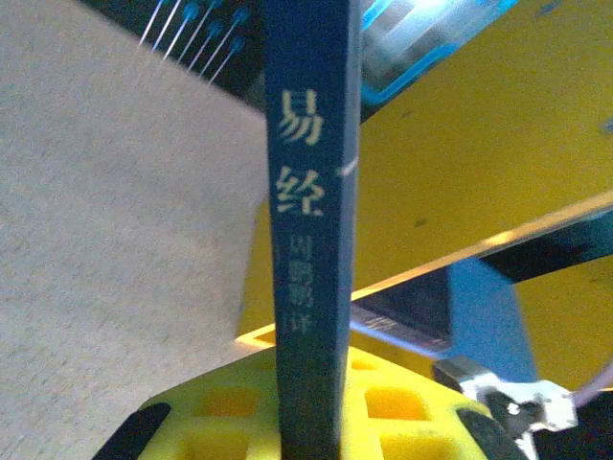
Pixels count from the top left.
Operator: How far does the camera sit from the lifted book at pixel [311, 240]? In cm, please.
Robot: Maybe 4.7cm.
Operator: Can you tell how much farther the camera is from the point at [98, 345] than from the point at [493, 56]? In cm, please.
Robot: 5.3cm behind.
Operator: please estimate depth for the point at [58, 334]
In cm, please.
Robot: 33.4cm from the camera.
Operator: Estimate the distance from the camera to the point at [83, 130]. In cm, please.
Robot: I'd estimate 42.8cm.
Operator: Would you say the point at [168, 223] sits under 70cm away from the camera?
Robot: Yep.
